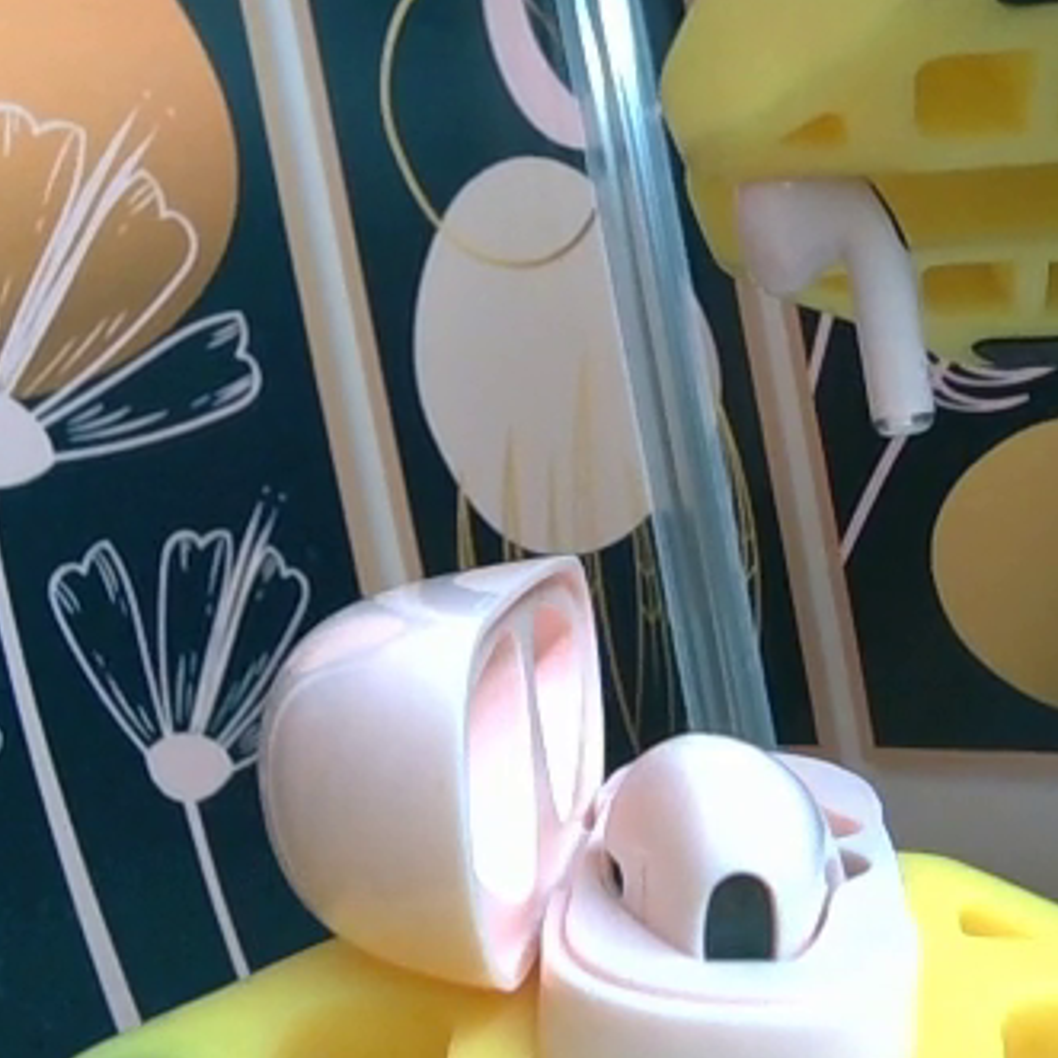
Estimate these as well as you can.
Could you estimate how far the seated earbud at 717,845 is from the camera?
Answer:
67 mm
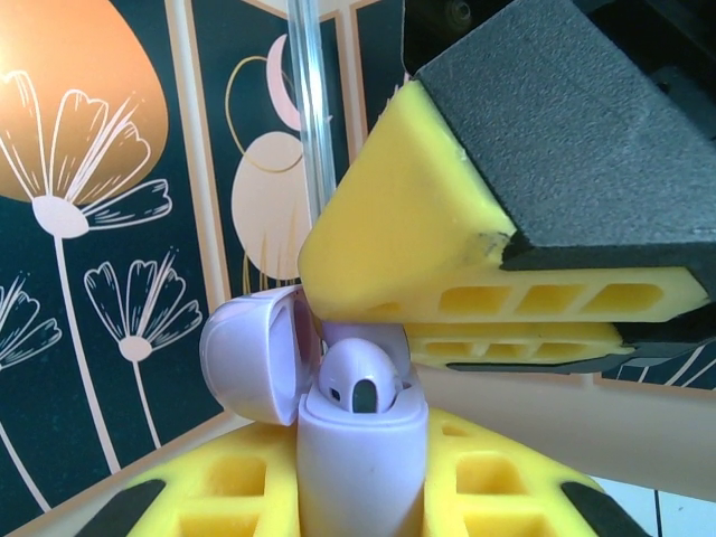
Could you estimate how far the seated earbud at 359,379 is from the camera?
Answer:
67 mm
